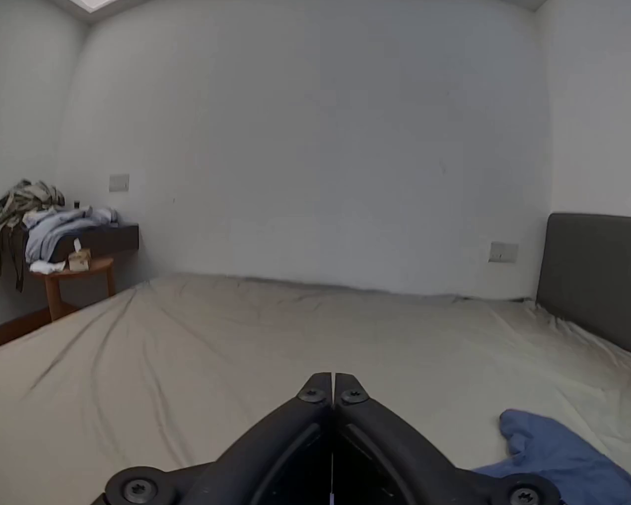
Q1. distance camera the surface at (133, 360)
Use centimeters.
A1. 59.1 cm.

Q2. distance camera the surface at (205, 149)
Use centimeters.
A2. 135.1 cm.

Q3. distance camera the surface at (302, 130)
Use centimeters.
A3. 128.7 cm.

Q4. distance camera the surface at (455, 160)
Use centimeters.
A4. 122.3 cm.

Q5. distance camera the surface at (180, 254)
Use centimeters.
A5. 144.8 cm.

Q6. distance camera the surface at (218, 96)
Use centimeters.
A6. 130.5 cm.

